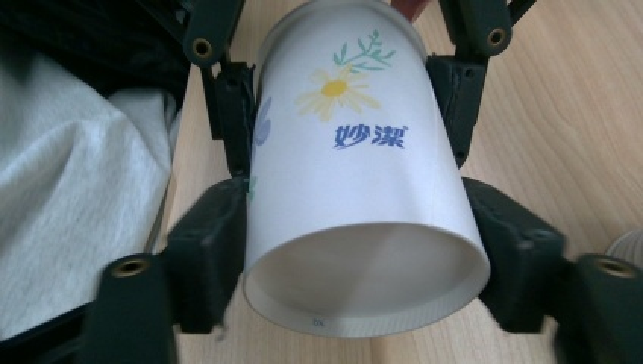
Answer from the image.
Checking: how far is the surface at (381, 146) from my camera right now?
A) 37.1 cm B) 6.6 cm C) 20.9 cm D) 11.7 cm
B
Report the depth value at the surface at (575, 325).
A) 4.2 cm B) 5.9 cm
B
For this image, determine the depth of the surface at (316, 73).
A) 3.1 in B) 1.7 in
A
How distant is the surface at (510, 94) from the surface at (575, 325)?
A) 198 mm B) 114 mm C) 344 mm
A
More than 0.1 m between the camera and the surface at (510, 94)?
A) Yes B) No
A
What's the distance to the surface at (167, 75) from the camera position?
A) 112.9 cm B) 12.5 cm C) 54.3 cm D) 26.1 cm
D
